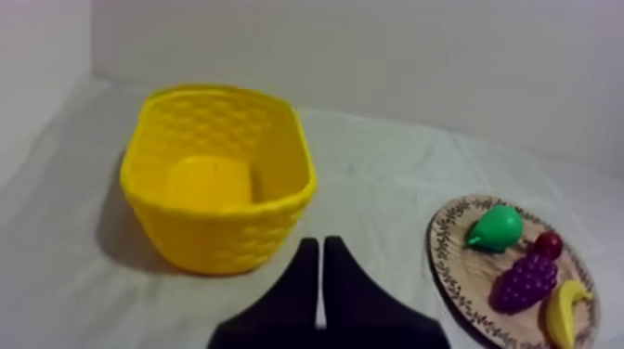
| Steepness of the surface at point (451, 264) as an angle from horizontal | 6 deg |
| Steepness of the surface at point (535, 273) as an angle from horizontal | 13 deg |
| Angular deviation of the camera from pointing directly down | 53 deg |
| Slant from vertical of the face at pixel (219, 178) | 88 deg |
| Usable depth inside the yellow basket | 11 cm |
